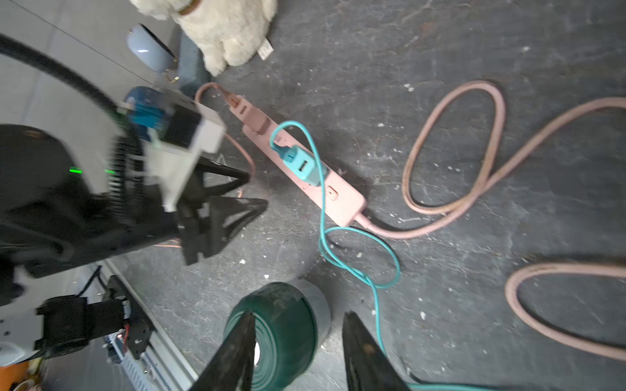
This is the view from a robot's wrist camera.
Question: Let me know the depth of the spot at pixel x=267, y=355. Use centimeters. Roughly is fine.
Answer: 19 centimeters.

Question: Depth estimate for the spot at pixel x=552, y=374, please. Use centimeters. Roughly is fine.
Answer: 19 centimeters.

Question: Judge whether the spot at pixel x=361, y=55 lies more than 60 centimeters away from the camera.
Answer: No.

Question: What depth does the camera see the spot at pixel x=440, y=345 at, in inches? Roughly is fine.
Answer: 9 inches.

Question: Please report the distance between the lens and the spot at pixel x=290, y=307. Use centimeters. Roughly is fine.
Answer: 21 centimeters.

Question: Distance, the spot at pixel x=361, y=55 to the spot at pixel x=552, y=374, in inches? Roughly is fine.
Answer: 15 inches.

